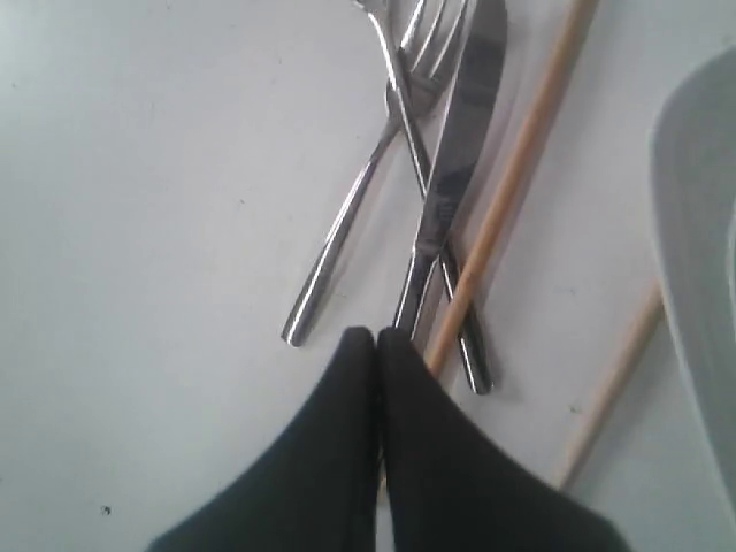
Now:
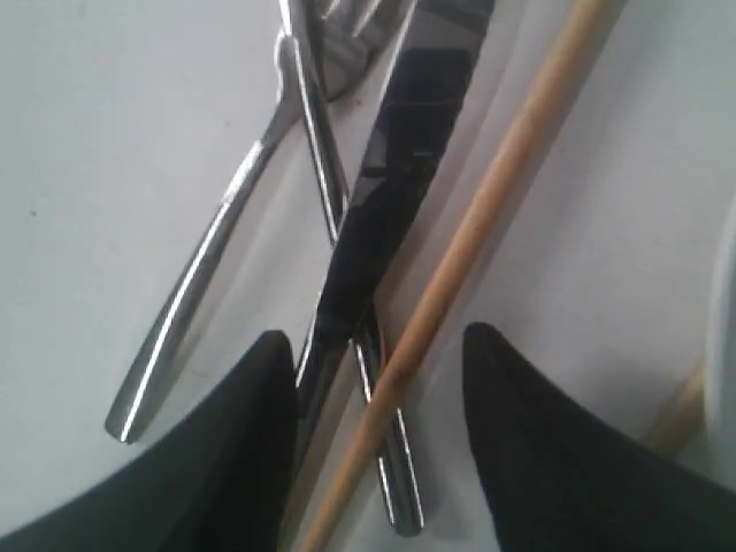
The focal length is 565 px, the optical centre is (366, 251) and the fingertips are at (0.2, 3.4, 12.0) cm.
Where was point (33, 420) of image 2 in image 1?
[235, 337]
